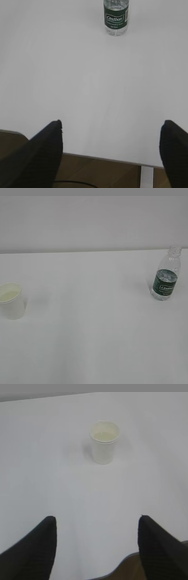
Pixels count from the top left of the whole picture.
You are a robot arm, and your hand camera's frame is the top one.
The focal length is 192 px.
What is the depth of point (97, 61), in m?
0.444
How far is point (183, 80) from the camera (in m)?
0.412
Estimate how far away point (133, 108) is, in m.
0.382
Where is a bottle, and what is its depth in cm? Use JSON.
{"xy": [115, 17], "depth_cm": 43.5}
